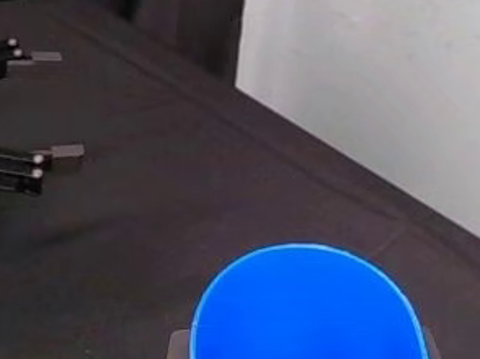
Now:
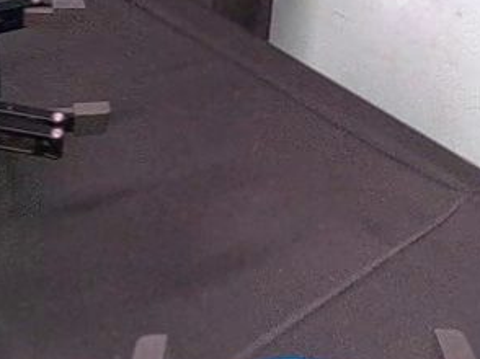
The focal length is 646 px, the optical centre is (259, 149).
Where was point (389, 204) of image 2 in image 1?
[336, 234]
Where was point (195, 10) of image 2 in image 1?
[162, 54]
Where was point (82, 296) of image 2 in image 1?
[58, 318]
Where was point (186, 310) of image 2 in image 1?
[152, 330]
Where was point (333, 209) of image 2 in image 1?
[286, 238]
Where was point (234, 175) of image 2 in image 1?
[197, 208]
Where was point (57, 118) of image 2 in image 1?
[38, 159]
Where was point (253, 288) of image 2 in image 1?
hidden
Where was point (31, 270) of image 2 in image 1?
[11, 295]
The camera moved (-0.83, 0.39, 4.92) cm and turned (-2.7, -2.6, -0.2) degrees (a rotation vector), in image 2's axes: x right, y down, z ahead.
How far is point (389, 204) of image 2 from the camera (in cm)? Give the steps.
In image 1: (336, 234)
Lens distortion: small
Corrected for the turn = (336, 234) rotated by (2.7, 2.6, 0.2) degrees = (365, 204)
Shift in x = 365 - 389 = -24 px
Pixels from centre = 365 - 259 = 106 px
Depth = (focal length × move right - pixels from centre × move ahead) / shift = (646 × (-0.83) - 106 × 4.92) / (-24) = (-536.18 - 521.52) / (-24) = -1057.7 / (-24) = 44.1 cm
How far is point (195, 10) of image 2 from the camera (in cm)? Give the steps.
In image 1: (162, 54)
Lens distortion: small
Corrected for the turn = (162, 54) rotated by (2.7, 2.6, 0.2) degrees = (192, 23)
Shift in y = 23 - 10 = 13 px
Pixels from centre = 23 - 149 = -126 px
Depth = (focal length × move down - pixels from centre × move ahead) / shift = (646 × 0.39 - (-126) × 4.92) / 13 = (251.94 - (-619.92)) / 13 = 871.86 / 13 = 67.1 cm
